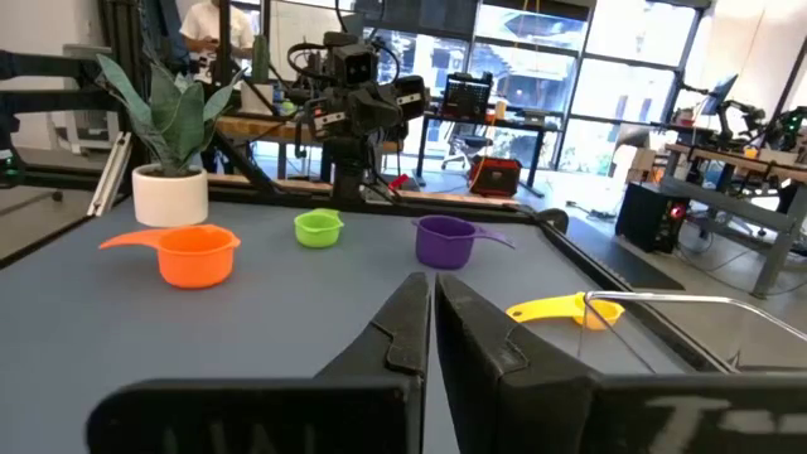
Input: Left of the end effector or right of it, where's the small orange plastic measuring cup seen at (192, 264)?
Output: Left.
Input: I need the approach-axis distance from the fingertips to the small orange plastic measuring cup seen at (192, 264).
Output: 28.0cm.
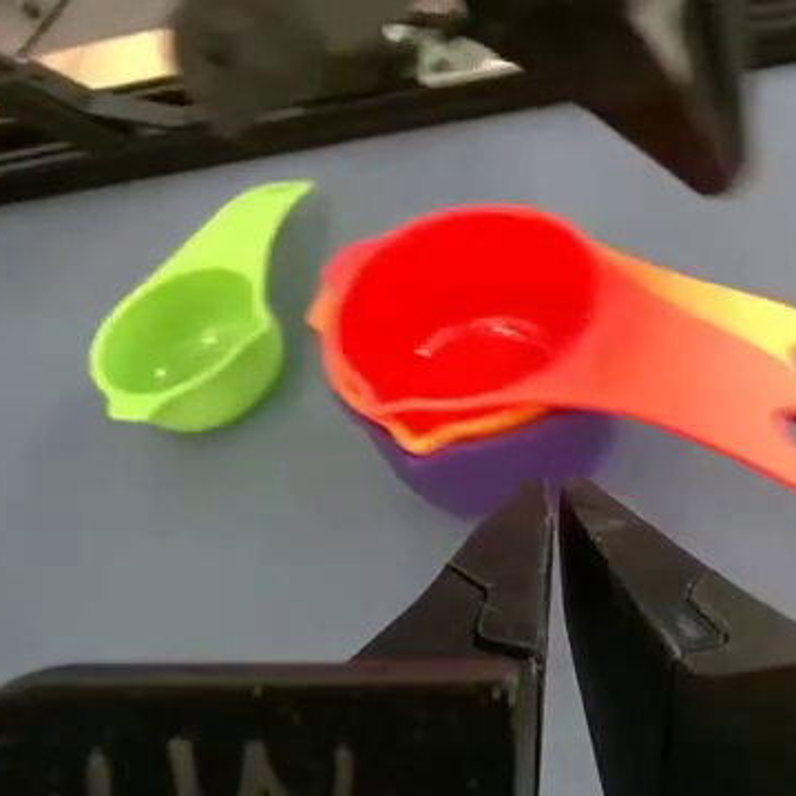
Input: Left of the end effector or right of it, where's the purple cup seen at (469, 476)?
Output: Left.
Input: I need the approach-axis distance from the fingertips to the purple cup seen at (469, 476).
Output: 7.9cm.
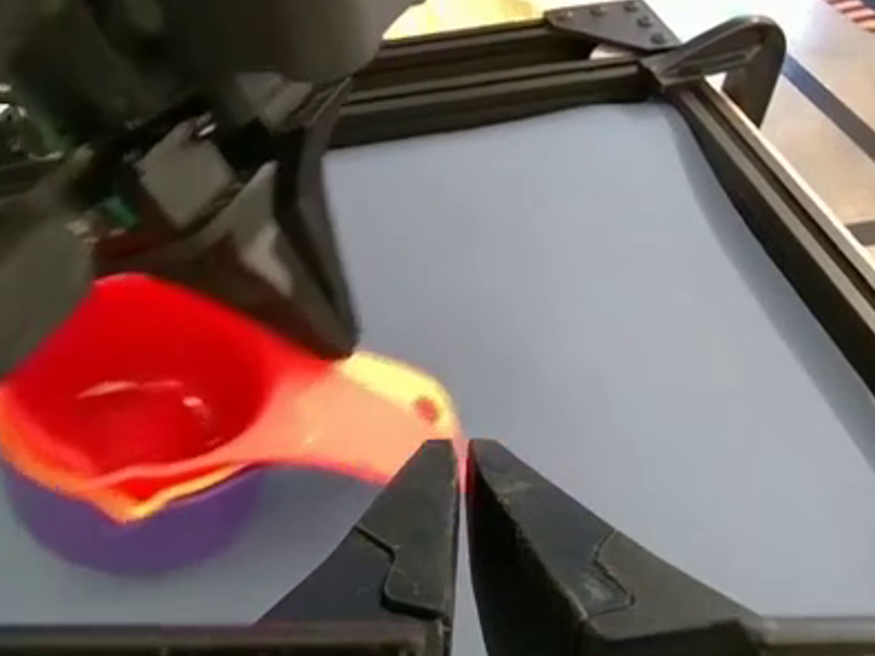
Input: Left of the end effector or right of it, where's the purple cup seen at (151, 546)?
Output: Left.
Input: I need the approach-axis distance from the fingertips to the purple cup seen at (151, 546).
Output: 10.6cm.
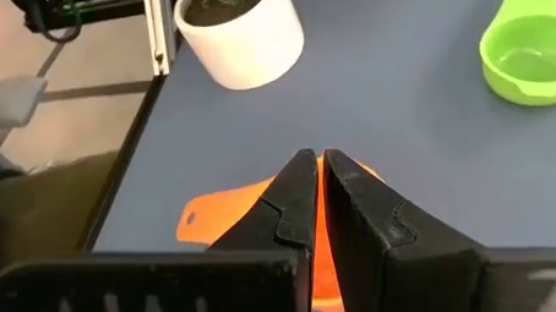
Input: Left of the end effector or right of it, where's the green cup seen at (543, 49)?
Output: Right.
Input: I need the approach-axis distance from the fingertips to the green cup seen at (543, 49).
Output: 17.2cm.
